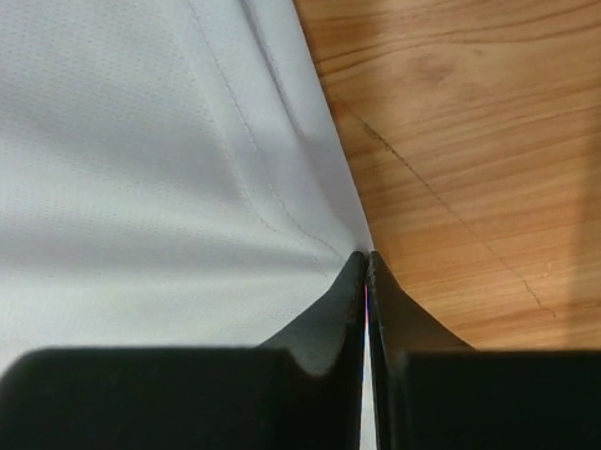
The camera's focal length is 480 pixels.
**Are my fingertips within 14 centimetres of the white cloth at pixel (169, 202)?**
yes

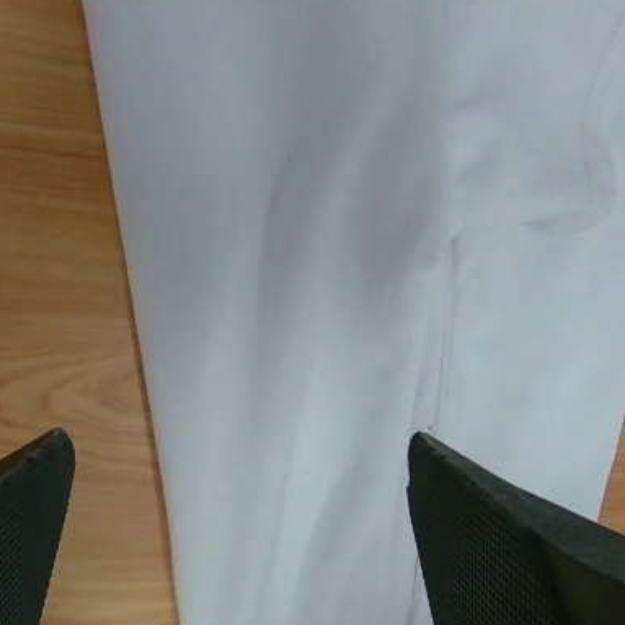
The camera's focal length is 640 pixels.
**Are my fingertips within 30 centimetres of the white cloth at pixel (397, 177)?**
yes

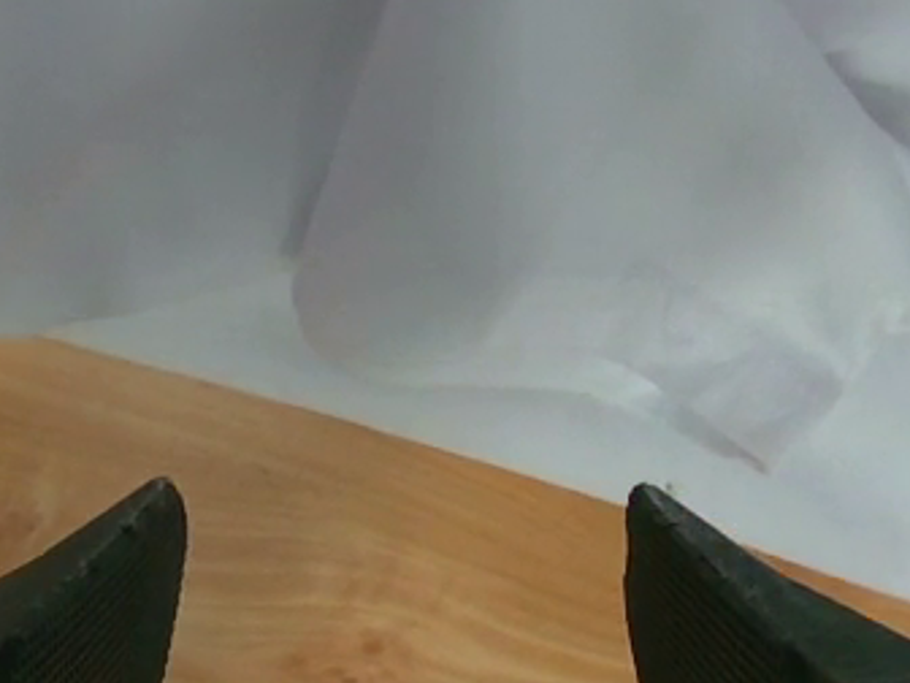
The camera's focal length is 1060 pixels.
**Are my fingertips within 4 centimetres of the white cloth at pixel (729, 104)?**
no

